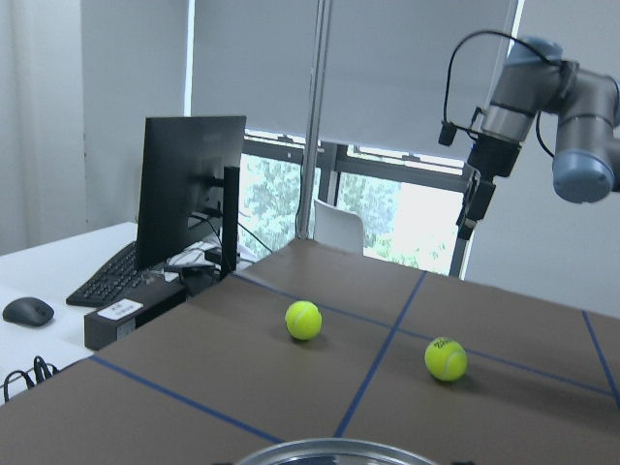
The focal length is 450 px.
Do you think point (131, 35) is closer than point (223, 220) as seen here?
No

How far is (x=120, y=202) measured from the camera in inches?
86.89

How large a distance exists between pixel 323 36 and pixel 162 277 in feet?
2.444

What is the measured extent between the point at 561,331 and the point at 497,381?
0.323 m

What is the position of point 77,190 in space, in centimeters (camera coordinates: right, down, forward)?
(-104.4, -19.8, 201.4)

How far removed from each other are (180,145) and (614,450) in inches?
36.63

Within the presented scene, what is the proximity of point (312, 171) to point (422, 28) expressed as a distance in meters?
1.299

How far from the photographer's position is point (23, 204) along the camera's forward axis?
2.118m

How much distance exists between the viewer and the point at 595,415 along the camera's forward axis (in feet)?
2.362

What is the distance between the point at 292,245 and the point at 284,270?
19.1 centimetres

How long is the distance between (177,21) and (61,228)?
3.889 ft

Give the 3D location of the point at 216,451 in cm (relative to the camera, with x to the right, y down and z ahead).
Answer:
(-11.4, 26.6, 54.9)

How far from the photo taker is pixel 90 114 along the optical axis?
6.372ft

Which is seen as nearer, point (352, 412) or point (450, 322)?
point (352, 412)

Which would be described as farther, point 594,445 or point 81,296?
point 81,296

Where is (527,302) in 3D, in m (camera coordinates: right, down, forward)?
(0.546, 0.172, 1.129)

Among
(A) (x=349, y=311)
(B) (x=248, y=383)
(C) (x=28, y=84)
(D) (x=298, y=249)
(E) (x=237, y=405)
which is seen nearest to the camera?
(E) (x=237, y=405)

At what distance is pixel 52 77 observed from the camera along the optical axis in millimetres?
1901

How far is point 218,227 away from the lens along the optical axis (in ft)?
4.035

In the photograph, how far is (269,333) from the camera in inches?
32.65

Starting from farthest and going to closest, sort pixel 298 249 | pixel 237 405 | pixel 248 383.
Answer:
pixel 298 249 → pixel 248 383 → pixel 237 405

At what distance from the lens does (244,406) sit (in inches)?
24.93

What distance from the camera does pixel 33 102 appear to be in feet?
6.431
